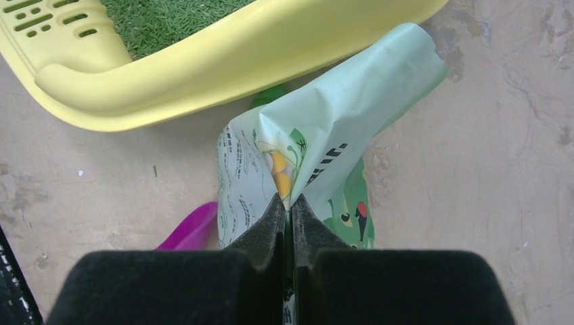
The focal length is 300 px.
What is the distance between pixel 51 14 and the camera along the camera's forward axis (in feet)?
0.661

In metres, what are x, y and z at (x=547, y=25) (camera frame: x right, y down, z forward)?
(0.284, -0.159, 0.325)

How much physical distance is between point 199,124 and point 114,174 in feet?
0.344

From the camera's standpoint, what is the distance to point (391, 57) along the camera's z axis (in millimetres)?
111

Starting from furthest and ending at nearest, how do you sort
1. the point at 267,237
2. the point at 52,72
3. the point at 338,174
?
the point at 52,72, the point at 338,174, the point at 267,237

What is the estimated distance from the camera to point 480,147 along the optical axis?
1.101 ft

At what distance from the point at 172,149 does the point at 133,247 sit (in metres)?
0.116

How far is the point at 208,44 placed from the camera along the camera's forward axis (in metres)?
0.178

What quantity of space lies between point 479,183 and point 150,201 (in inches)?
14.67

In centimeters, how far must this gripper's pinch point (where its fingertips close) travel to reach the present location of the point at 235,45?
9.8

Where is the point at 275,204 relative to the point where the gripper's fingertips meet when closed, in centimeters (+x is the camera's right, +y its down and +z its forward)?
(-0.6, 0.0, -2.9)

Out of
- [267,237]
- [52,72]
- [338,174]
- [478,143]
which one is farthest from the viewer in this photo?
[478,143]

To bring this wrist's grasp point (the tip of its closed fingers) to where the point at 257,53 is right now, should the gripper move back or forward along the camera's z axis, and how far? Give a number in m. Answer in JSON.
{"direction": "forward", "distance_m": 0.040}

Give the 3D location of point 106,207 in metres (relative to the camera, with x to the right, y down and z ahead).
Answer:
(-0.199, 0.043, 0.312)

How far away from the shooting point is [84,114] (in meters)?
0.211

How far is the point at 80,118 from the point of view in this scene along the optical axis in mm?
213

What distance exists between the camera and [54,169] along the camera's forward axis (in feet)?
0.995

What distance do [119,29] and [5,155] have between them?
177 millimetres

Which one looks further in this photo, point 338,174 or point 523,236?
point 523,236

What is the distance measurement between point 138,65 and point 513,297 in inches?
18.63

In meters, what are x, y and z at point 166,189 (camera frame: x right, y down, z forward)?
(-0.135, 0.023, 0.314)

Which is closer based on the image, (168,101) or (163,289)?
(163,289)

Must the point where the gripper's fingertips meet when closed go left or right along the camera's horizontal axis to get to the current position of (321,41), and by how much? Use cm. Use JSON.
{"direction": "right", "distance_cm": 2.2}

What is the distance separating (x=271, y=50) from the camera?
0.628 ft

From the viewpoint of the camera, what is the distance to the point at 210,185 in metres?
0.317

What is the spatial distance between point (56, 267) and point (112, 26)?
26.5 centimetres
